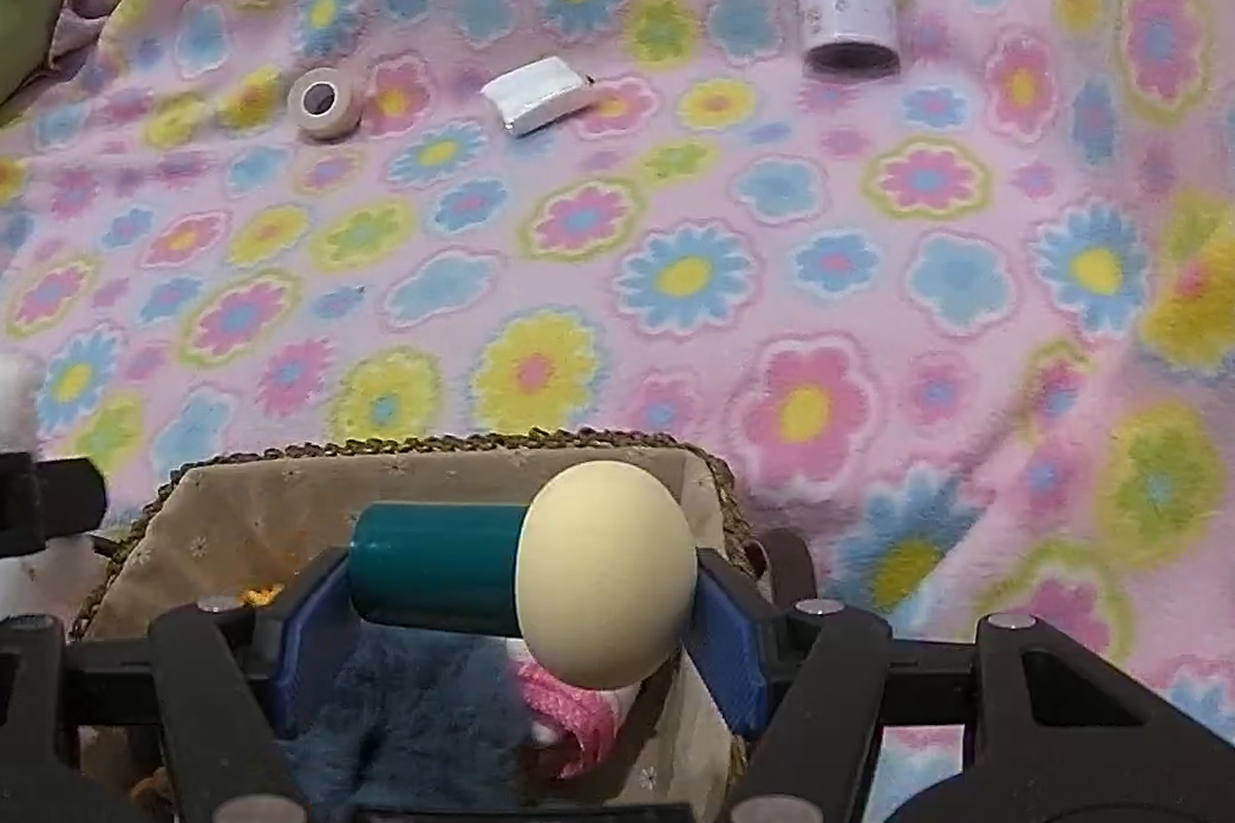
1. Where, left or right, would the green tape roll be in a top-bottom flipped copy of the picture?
left
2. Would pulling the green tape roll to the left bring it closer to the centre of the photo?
no
